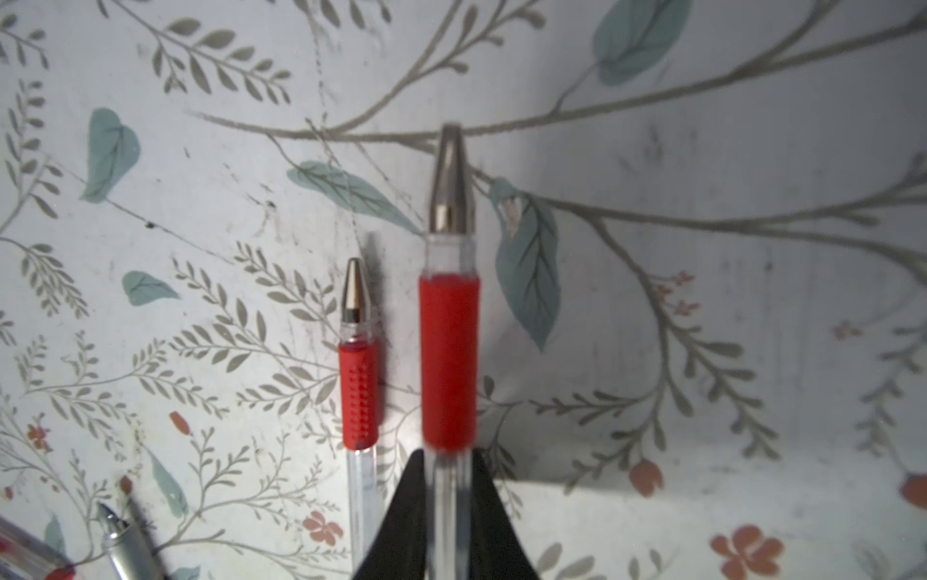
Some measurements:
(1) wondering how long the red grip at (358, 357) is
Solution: Probably 3.0 centimeters.
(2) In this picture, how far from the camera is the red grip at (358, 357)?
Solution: Maybe 8.6 centimeters.
